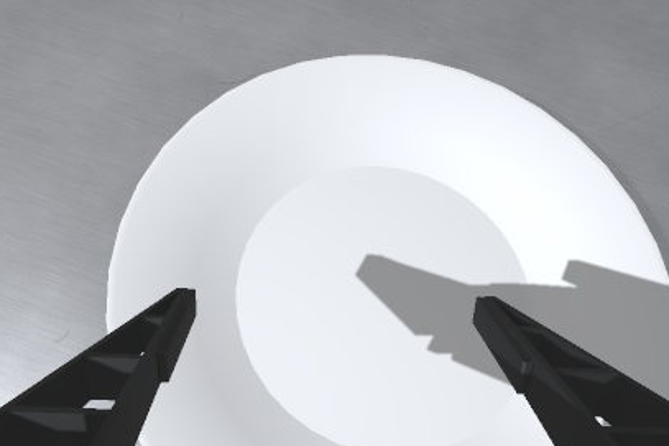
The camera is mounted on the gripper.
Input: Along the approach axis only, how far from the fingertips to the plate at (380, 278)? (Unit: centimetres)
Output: Looks like 7.5 cm.
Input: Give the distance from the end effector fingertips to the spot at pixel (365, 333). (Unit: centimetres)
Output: Around 7.4 cm, I'd say.
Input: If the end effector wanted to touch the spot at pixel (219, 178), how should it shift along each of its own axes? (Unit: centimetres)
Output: Should be 4.5 cm to the left, 1.5 cm up and 9.0 cm forward.
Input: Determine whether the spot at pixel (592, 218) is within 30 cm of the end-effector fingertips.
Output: yep
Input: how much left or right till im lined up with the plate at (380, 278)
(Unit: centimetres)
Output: Something like 2.5 cm to the right.
